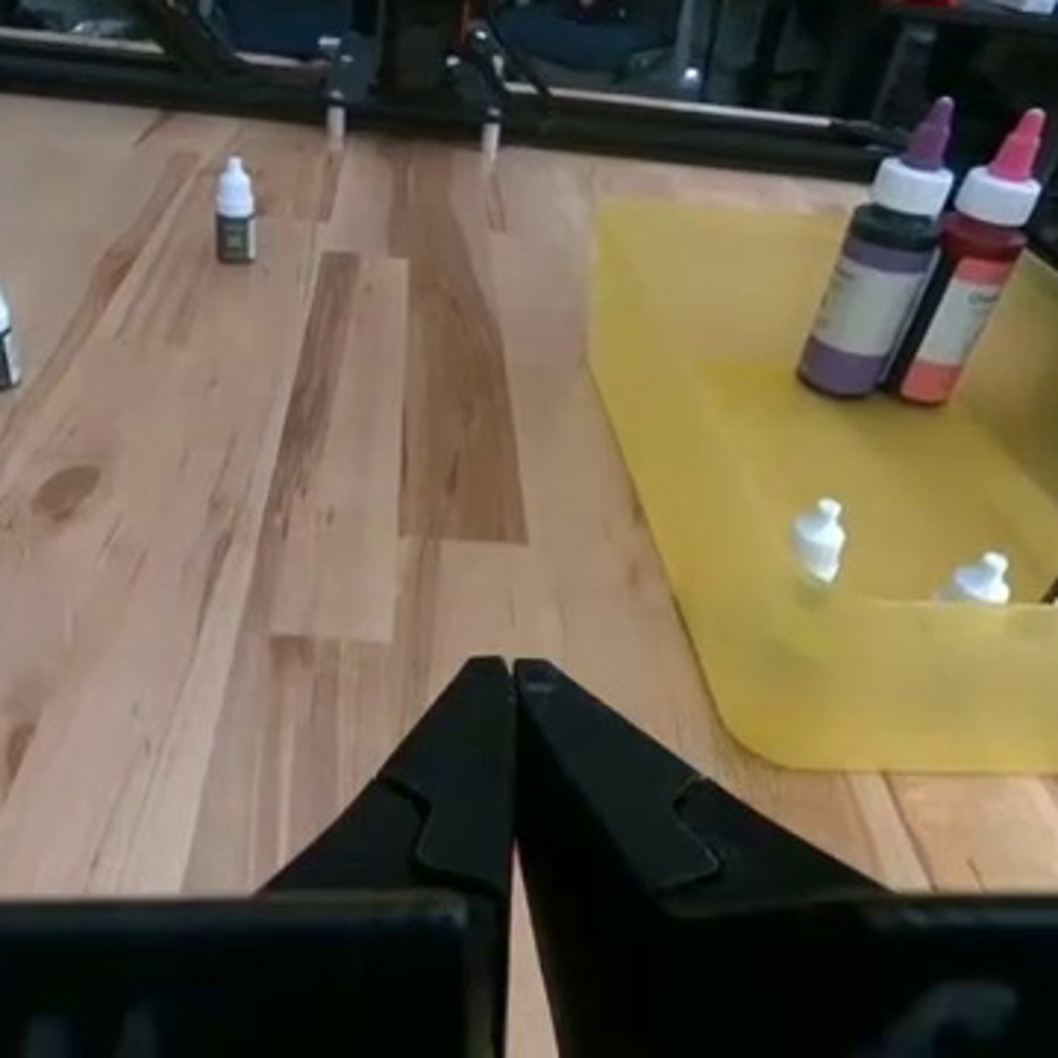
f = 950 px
How wide must the gripper open to fit around the purple bottle, in centimetres? Don't use digits.
four centimetres
Quick one: depth of the yellow tray, in centimetres? Don't use digits.
twenty-three centimetres
i need the depth for the purple bottle
(in centimetres) Don't use digits.
thirty-eight centimetres
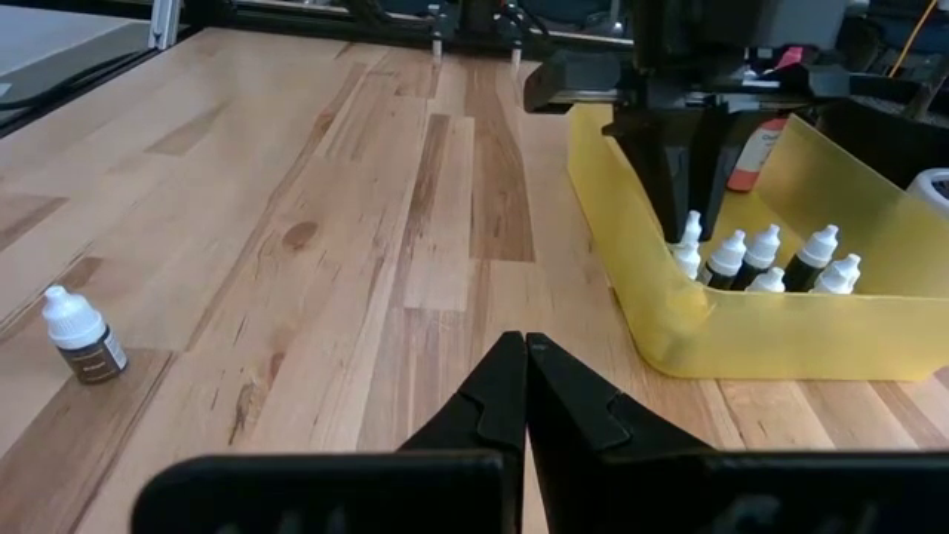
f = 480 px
Quick one: depth of the bottle located at (80, 333), in centimetres? Don't use digits.
twenty centimetres
i need the depth for the translucent yellow tray
(in centimetres) Don't use digits.
twenty-three centimetres
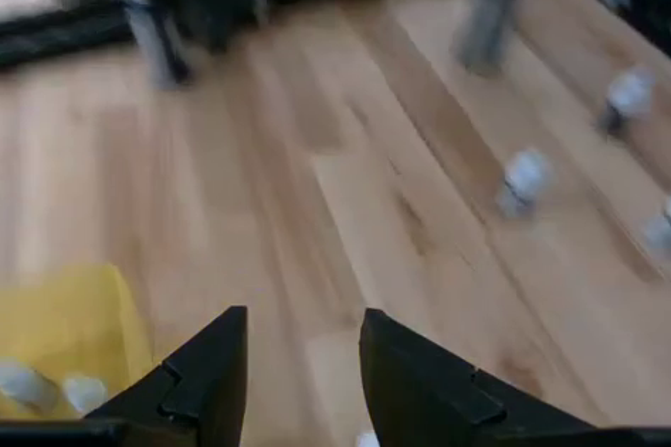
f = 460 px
Quick one: depth of the small bottle located at (527, 178), in centimetres? Don't use digits.
twenty-nine centimetres
i need the depth for the yellow tray
(in centimetres) Don't use digits.
twenty-nine centimetres
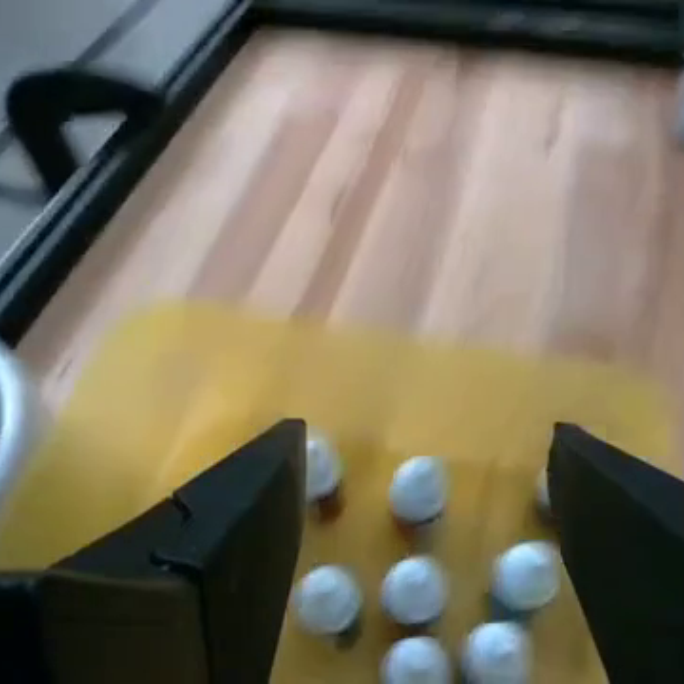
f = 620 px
Quick one: depth of the whitish cap located at (413, 586), in centimetres? Don't use digits.
eighteen centimetres
